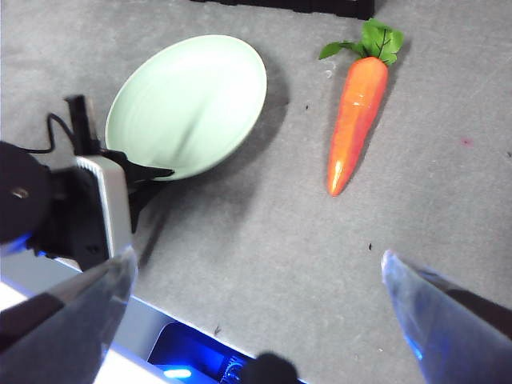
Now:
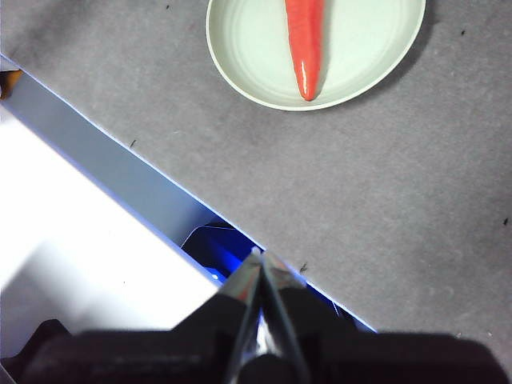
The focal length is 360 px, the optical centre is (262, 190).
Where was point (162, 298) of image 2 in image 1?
out of view
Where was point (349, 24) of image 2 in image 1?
[222, 117]
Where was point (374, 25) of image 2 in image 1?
[240, 114]
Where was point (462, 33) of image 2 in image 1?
[307, 107]
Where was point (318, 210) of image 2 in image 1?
[222, 272]
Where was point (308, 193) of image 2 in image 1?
[211, 260]
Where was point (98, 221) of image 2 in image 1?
hidden
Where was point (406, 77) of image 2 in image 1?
[272, 148]
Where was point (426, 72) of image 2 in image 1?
[286, 142]
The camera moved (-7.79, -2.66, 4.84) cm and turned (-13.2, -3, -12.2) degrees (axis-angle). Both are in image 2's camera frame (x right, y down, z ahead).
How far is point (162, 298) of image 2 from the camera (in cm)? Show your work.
In image 1: out of view, so can't triangulate
Depth ~ 33.9 cm
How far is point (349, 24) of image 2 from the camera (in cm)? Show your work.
In image 1: (222, 117)
Lens distortion: small
Without the rotation = (222, 117) rotated by (13.2, 3, 12.2) degrees = (265, 20)
Disparity in x = 265 - 349 = -84 px
Pixels from centre = 265 - 262 = 3 px
Depth = (focal length * move right - pixels from centre * move ahead) / disparity = (360 * (-7.79) - 3 * 4.84) / (-84) = (-2804.4 - 14.52) / (-84) = -2818.92 / (-84) = 33.6 cm
